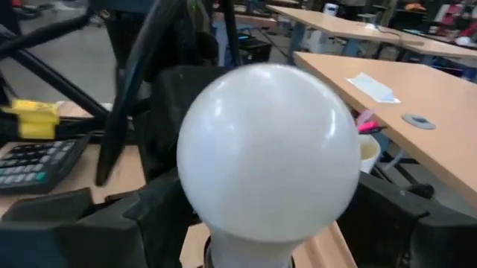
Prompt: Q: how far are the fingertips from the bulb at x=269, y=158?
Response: 0.050 m

